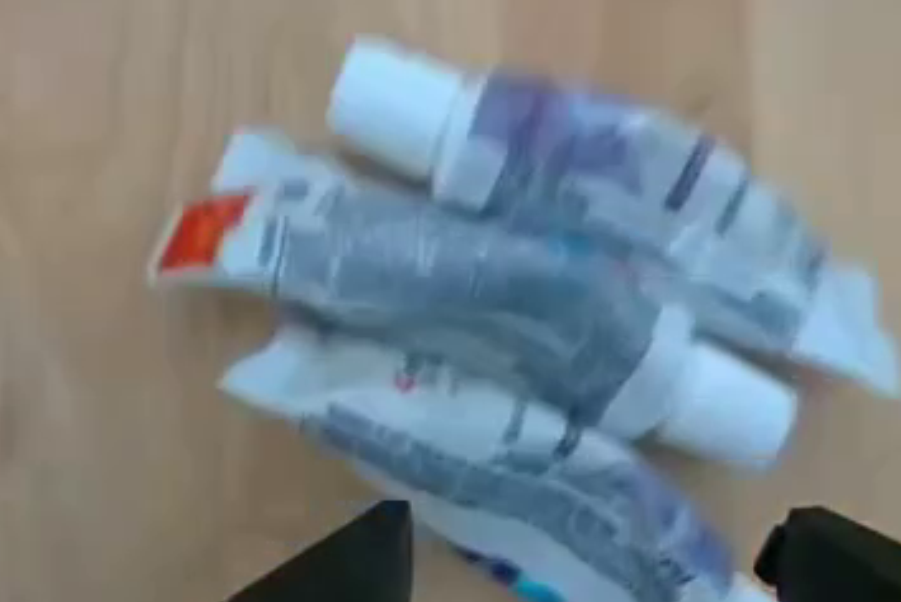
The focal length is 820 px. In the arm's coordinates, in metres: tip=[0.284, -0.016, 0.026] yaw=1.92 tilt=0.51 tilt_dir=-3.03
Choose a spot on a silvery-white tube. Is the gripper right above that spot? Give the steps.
Silvery-white tube: at (475, 290)
Where the gripper would land: (566, 528)
Error right in the image ≈ -0.016 m
Error up in the image ≈ 0.033 m
Image right, in the arm's axes = (cos(yaw), sin(yaw)) = (cos(1.92), sin(1.92)) = (-0.342, 0.940)
Image up, in the arm's axes = (-sin(yaw), cos(yaw)) = (-0.940, -0.342)
Move = error right × image right + error up × image up = -0.016 × (-0.342, 0.940) + 0.033 × (-0.940, -0.342) = (-0.026, -0.026) m
New position = tip + move = (0.284, -0.016) + (-0.026, -0.026) = (0.258, -0.042) m
Distance to move = √((-0.026)² + (-0.026)²) = 0.037 m
Lined up (within 0.02 m)? 0.037 ≥ 0.02, so no
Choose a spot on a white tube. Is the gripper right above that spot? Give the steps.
White tube: at (534, 491)
Where the gripper would land: (566, 528)
Error right in the image ≈ -0.006 m
Error up in the image ≈ 0.005 m
Image right, in the arm's axes = (cos(yaw), sin(yaw)) = (cos(1.92), sin(1.92)) = (-0.342, 0.940)
Image up, in the arm's axes = (-sin(yaw), cos(yaw)) = (-0.940, -0.342)
Move = error right × image right + error up × image up = -0.006 × (-0.342, 0.940) + 0.005 × (-0.940, -0.342) = (-0.003, -0.007) m
New position = tip + move = (0.284, -0.016) + (-0.003, -0.007) = (0.281, -0.023) m
Distance to move = √((-0.003)² + (-0.007)²) = 0.008 m
Lined up (within 0.02 m)? 0.008 < 0.02, so yes
